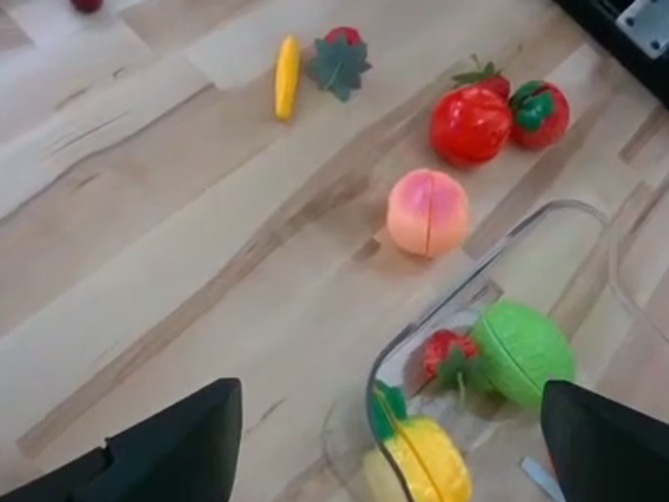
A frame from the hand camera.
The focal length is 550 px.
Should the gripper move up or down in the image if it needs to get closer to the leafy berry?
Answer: up
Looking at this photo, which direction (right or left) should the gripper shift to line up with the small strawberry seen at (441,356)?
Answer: right
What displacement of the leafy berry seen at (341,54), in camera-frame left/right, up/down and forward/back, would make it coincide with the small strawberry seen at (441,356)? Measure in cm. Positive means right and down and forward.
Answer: (5.8, 19.7, -4.9)
